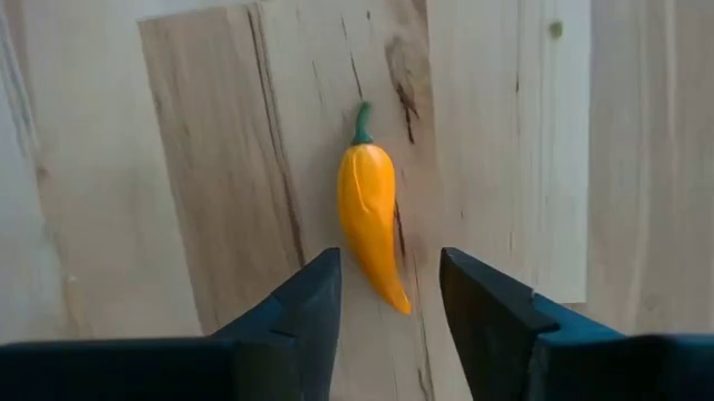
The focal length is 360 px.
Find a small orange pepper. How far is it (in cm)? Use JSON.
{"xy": [372, 217], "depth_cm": 10.5}
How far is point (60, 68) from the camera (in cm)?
11.6
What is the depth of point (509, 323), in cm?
6.8
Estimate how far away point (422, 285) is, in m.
0.118
